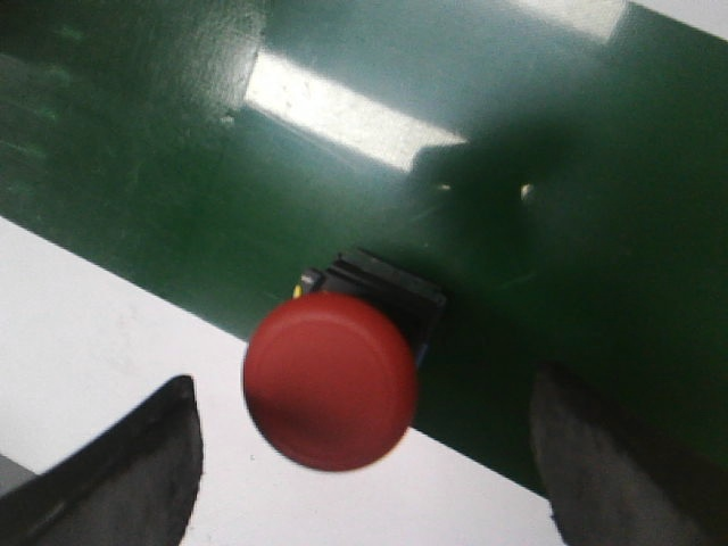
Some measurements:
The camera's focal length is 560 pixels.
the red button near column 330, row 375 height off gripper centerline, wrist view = 0.016 m up.
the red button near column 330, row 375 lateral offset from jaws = 0.008 m left.
